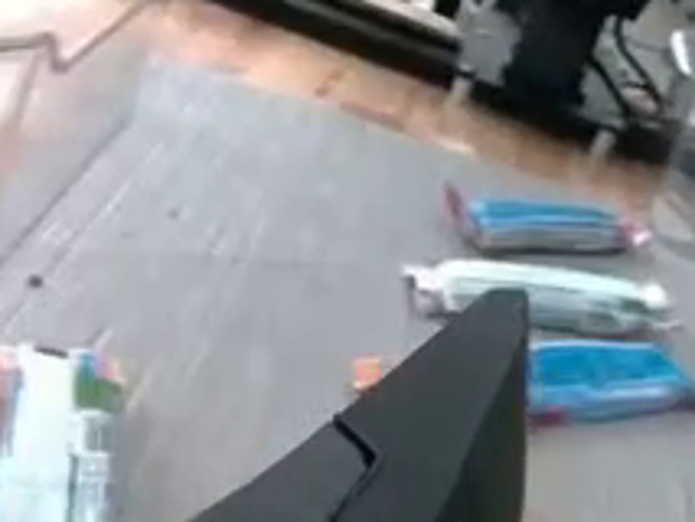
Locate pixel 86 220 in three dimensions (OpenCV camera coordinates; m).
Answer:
(-0.102, -0.018, 0.455)

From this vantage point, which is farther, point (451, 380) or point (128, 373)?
point (128, 373)

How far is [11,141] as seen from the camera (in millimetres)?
409

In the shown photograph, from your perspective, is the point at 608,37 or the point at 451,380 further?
the point at 608,37

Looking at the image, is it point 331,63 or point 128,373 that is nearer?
point 128,373

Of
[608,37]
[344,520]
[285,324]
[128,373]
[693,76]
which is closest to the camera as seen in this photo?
[344,520]

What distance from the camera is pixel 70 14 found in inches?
25.40

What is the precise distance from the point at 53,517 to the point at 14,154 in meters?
0.20

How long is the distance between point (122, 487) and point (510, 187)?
13.37 inches

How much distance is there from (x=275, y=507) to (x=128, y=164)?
45.2 centimetres

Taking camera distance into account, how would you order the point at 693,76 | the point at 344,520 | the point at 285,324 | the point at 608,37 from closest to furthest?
the point at 344,520
the point at 285,324
the point at 693,76
the point at 608,37

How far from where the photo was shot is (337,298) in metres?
0.46

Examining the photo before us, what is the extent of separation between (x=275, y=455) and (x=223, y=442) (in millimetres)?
17

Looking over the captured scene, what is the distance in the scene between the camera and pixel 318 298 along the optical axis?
452 millimetres

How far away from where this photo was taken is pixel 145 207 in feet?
1.57

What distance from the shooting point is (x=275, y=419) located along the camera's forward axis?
378 millimetres

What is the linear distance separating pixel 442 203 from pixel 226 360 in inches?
7.90

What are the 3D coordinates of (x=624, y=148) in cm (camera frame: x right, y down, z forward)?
(20.2, -8.2, 75.0)

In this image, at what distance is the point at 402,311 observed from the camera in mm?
459

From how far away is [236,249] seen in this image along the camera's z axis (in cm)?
46.9

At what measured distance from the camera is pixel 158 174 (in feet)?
1.66

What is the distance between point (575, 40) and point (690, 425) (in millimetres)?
369

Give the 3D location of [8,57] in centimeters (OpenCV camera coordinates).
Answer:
(-10.4, -6.5, 35.6)
